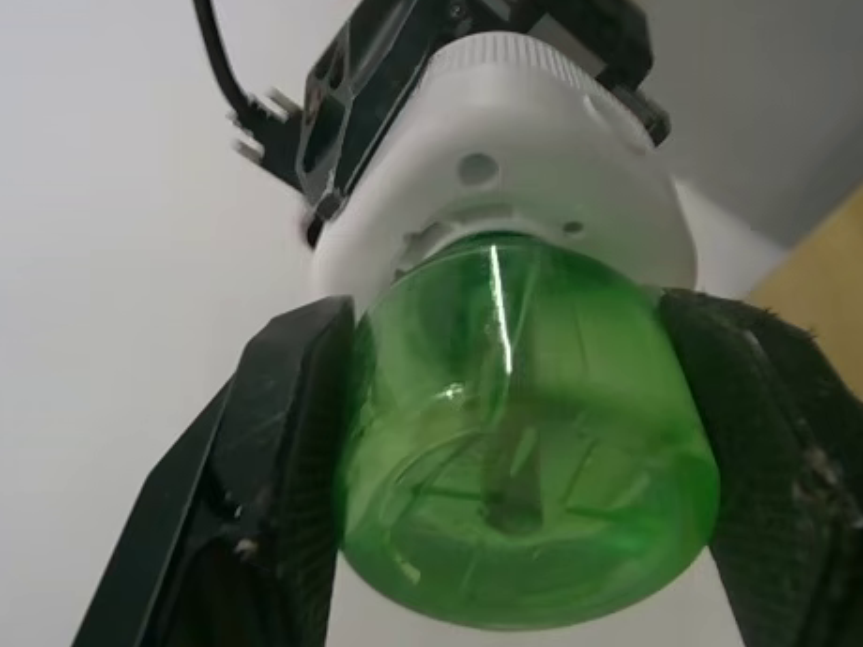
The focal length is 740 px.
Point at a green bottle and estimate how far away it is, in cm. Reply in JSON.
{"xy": [524, 439], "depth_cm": 7.4}
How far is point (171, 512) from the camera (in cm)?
6.2
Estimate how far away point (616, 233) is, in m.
0.109
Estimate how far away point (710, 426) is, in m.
0.081
